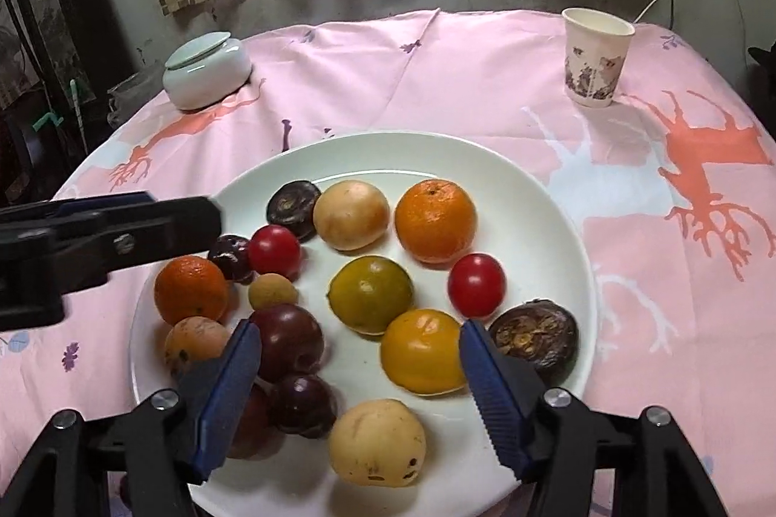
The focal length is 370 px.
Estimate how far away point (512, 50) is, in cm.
39.1
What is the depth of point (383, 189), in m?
0.253
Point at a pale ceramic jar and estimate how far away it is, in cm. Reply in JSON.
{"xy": [213, 62], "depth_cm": 45.0}
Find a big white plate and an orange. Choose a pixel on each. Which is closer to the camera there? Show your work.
Big white plate: pixel (287, 497), depth ≈ 13.2 cm
Orange: pixel (435, 218), depth ≈ 18.9 cm
Depths: 13.2 < 18.9
Closer: big white plate
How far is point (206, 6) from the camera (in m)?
1.091
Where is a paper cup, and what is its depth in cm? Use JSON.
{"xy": [597, 38], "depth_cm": 23.9}
